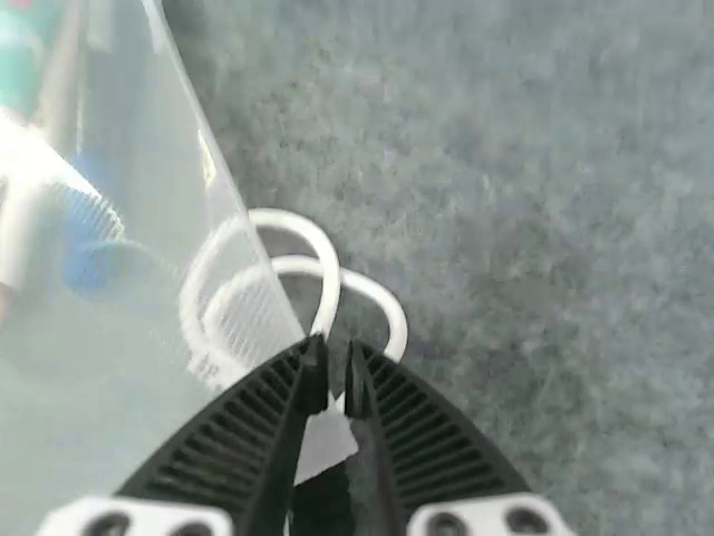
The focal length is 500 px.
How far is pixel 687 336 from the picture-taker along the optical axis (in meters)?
0.185

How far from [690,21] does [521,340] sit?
190mm

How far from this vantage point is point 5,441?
0.138m

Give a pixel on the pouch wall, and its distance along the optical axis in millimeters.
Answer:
(113, 314), 153 millimeters

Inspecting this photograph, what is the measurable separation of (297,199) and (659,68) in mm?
177

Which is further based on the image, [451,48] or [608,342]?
[451,48]

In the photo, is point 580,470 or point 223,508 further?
point 580,470

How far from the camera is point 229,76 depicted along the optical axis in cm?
19.5

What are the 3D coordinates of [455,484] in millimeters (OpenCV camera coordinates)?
(15, 36, 84)

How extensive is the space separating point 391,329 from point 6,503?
11.9 centimetres

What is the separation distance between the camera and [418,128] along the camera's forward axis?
0.654ft

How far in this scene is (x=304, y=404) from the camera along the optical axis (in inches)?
4.62

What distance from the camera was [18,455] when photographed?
0.138 m

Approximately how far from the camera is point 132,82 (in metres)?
0.180

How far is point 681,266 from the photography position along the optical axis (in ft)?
0.638

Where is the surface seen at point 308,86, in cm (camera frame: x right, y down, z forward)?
(-2.3, -7.2, 19.9)

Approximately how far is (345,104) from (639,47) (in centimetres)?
14.2

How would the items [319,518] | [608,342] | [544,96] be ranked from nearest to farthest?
1. [319,518]
2. [608,342]
3. [544,96]
